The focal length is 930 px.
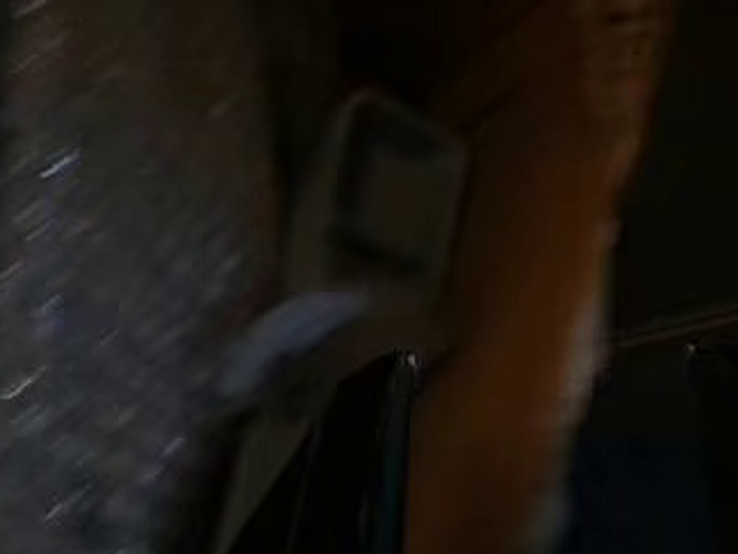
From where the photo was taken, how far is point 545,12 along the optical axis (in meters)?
0.272

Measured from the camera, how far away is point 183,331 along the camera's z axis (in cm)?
18.6

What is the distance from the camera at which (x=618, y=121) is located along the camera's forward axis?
222 millimetres

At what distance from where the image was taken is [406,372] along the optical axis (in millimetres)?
104

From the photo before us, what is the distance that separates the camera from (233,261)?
0.198 metres
